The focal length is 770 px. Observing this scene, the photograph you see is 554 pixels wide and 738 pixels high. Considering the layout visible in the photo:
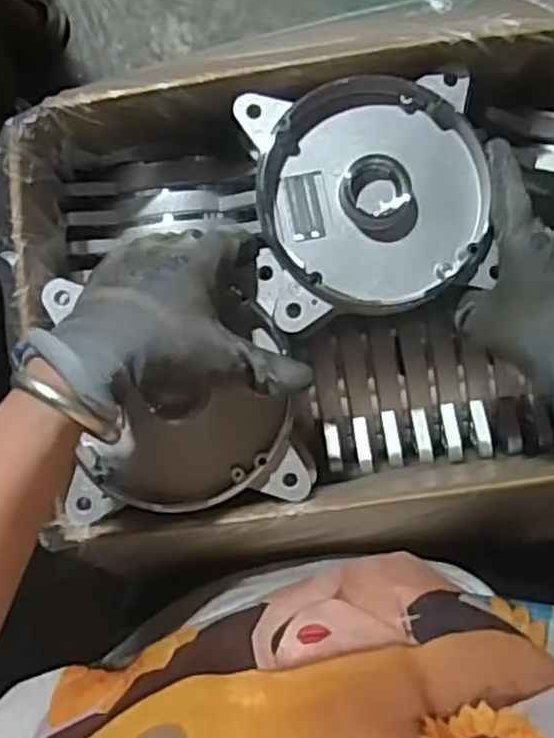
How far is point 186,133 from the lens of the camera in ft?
1.636

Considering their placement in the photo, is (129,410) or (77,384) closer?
(77,384)

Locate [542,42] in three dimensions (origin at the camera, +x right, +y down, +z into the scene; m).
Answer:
(0.162, -0.199, 0.454)

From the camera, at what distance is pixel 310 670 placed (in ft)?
0.945

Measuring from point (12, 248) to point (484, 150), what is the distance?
0.965 feet

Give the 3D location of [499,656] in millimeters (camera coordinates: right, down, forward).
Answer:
(78, 101, 275)

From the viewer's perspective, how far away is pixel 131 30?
1401 millimetres

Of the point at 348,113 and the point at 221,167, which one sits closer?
the point at 348,113

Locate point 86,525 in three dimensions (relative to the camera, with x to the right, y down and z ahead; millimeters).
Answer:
(-114, 93, 467)

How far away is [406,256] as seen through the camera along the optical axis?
0.462 metres

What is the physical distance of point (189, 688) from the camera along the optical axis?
274mm

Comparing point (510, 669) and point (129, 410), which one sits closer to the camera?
point (510, 669)

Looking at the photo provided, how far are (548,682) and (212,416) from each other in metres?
0.254

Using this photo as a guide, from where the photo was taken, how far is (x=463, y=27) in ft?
1.485

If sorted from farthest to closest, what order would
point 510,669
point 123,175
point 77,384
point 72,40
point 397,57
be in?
point 72,40
point 123,175
point 397,57
point 77,384
point 510,669

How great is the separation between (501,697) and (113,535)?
270 millimetres

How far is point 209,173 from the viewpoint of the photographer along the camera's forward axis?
53.6 cm

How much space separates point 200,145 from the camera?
0.512 meters

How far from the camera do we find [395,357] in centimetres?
51.6

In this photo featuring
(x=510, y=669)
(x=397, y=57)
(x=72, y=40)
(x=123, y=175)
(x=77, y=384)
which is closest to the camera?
(x=510, y=669)

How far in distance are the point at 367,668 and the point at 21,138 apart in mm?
356

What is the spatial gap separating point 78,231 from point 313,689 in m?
0.355

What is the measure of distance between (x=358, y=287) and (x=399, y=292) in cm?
2.5
